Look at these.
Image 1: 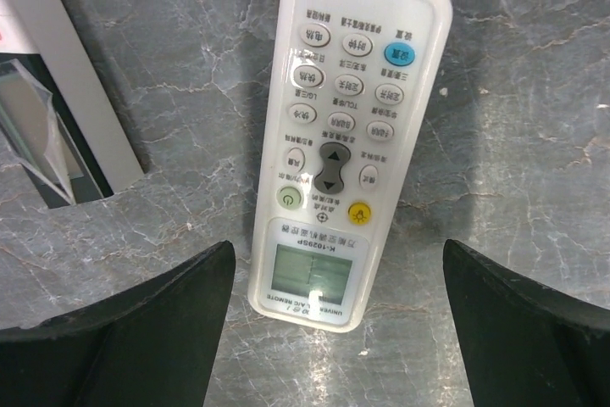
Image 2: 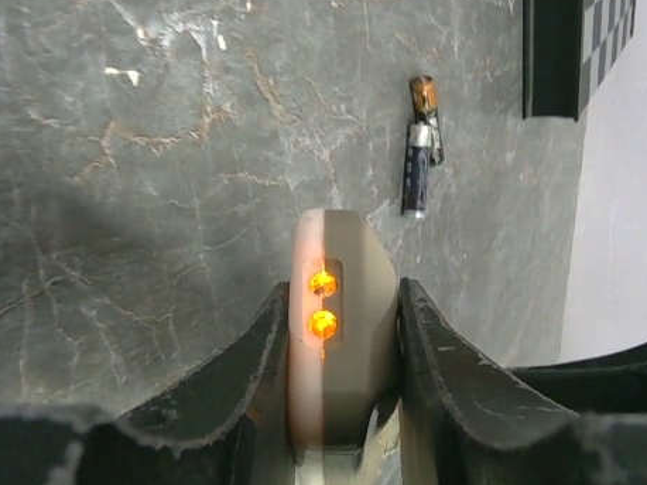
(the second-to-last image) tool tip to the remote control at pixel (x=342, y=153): 4.7 centimetres
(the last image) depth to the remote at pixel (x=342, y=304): 11.4 centimetres
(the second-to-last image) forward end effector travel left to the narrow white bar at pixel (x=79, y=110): 2.6 centimetres
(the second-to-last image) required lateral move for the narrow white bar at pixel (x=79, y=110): Left
